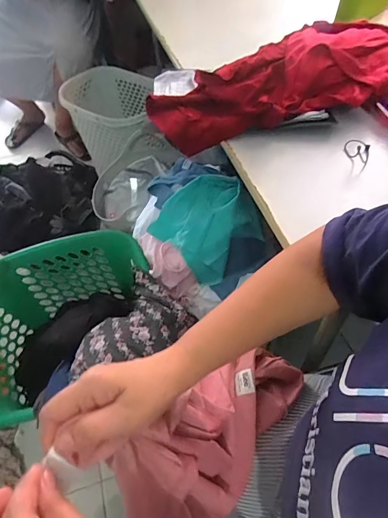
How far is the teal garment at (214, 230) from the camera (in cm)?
75.2
